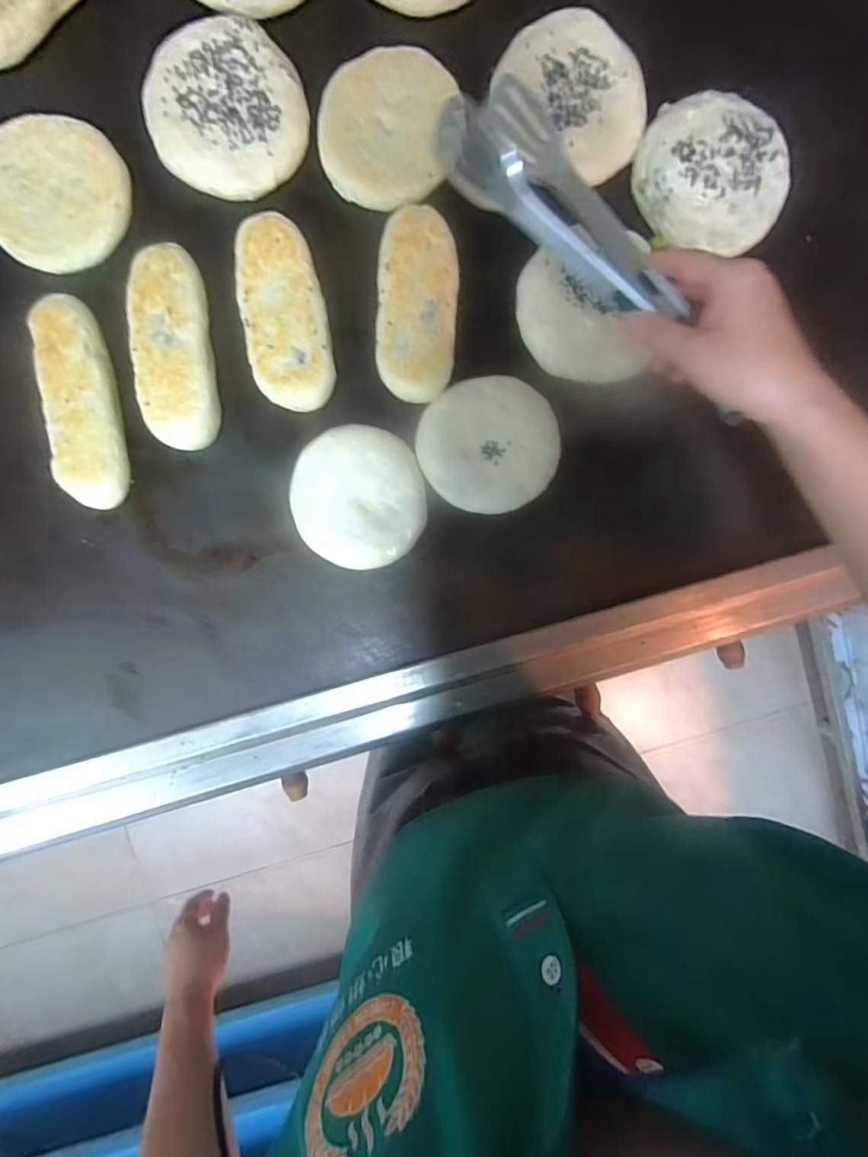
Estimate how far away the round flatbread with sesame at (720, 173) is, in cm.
43.3
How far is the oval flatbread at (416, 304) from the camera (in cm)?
42.4
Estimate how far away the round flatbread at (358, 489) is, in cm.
44.2
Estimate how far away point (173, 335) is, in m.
0.410
